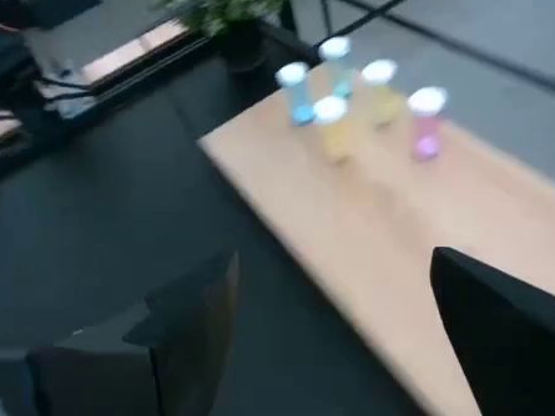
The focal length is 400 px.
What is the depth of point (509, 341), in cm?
7.3
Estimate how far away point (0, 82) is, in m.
0.519
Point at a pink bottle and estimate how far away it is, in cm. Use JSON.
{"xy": [427, 100], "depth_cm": 34.2}
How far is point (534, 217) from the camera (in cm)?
30.6
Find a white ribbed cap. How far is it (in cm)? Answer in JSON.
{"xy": [331, 108], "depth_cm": 35.4}
